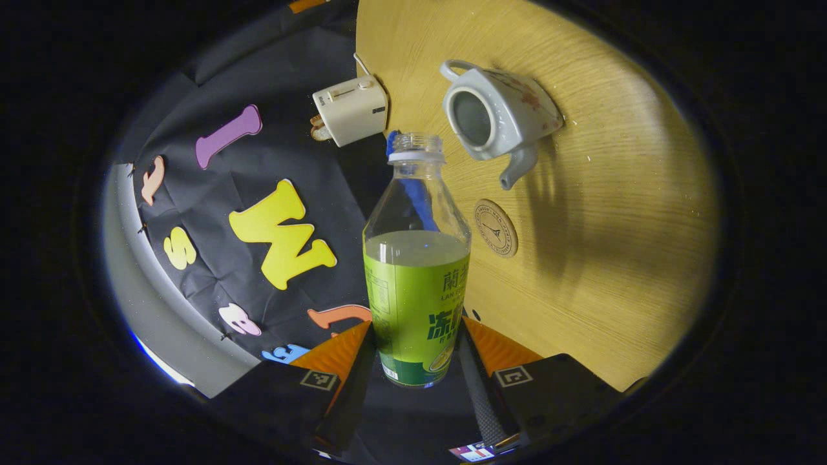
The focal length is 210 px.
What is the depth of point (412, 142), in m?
0.093
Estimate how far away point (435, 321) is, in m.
0.098
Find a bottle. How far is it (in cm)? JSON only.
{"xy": [417, 233], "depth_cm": 9.2}
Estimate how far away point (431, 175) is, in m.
0.098
